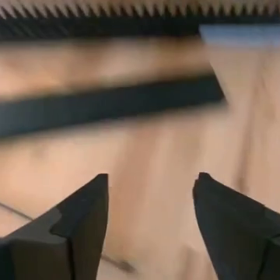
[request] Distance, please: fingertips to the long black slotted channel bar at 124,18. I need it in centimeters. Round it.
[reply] About 24cm.
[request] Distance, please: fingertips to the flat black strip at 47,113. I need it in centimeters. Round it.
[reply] About 19cm.
